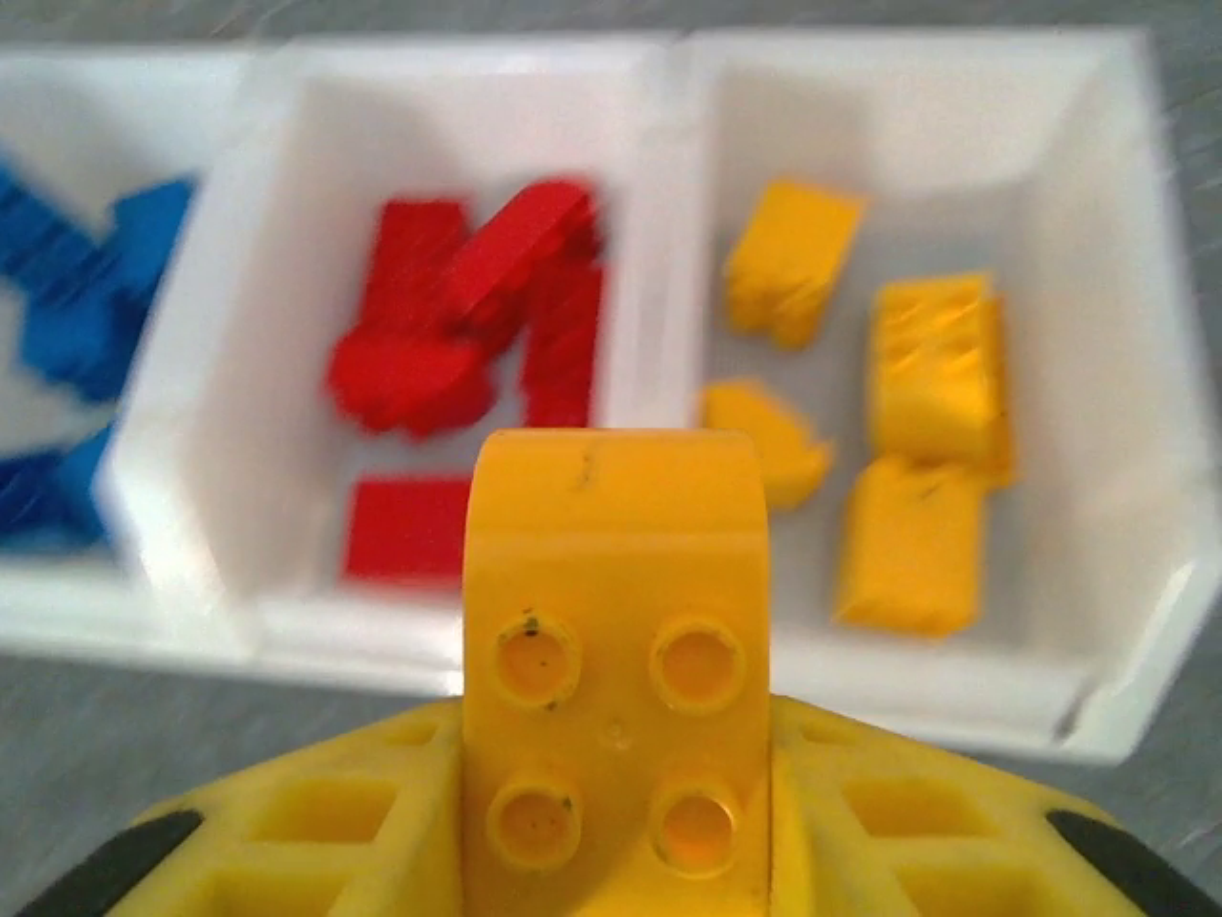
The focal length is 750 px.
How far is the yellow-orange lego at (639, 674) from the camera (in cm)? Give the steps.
True span: about 3.1 cm
Edges: (466, 674), (766, 674)
Span in pixels = 766 - 466 = 300 px
Distance from the camera = focal length * true span / span in pixels = 750 * 3.1 / 300 = 7.8 cm
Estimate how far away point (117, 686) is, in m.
0.243
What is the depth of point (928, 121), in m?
0.216
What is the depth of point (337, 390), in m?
0.235
